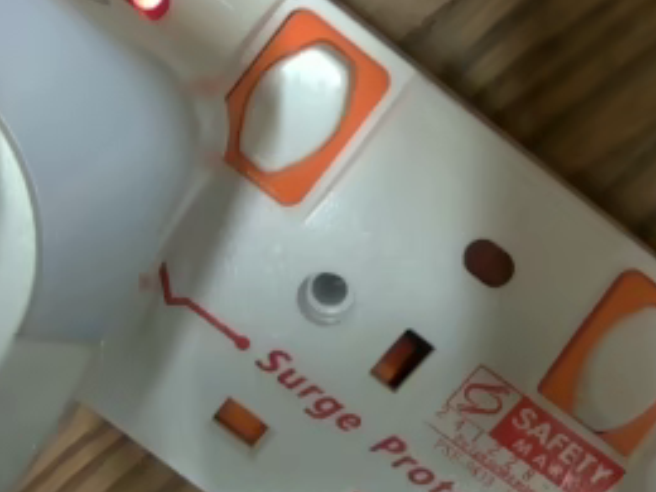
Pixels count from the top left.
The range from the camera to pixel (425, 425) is 10.8 centimeters.
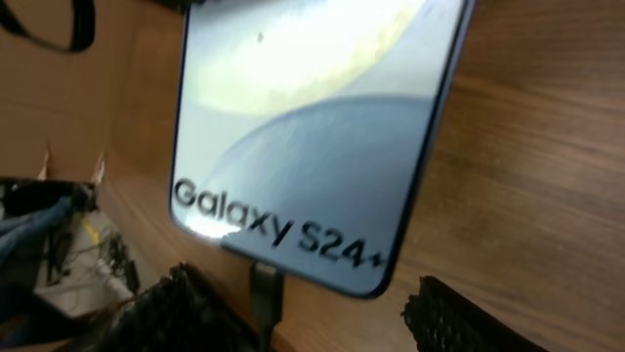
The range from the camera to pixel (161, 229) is 57.4 centimeters.
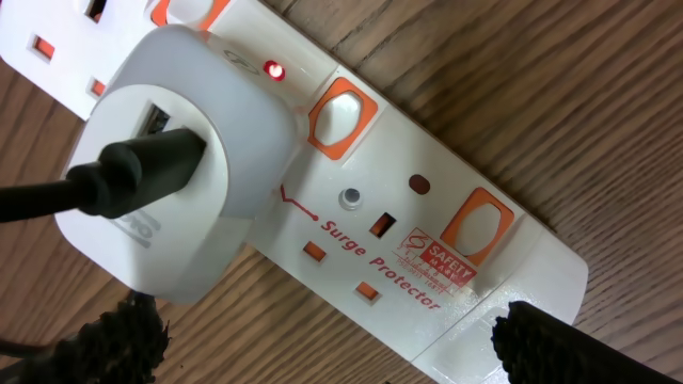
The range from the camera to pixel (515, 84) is 11.3 centimeters.
